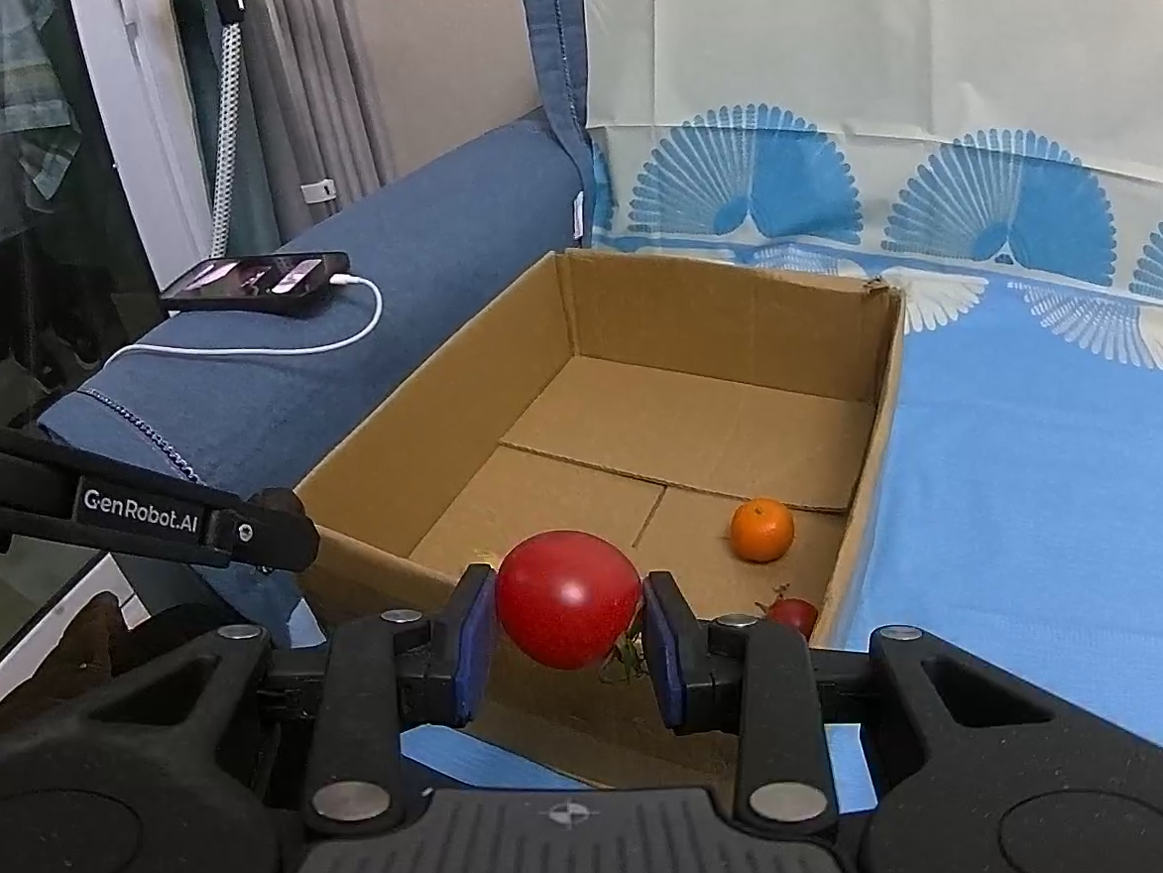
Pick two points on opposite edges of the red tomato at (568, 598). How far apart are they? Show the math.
True size ≈ 2.5 cm
Edge pixels: (508, 554), (618, 636)
Size in the image = sqrt((618 - 508)^2 + (636 - 554)^2) = 137 px
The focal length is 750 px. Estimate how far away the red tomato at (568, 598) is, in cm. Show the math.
Distance = focal length * true size / size in the image = 750 * 2.5 / 137 = 13.7 cm
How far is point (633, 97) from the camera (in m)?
0.81
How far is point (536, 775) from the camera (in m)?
0.37
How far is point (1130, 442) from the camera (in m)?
0.48
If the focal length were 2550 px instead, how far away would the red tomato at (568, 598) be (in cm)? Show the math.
Distance = focal length * true size / size in the image = 2550 * 2.5 / 137 = 46.5 cm
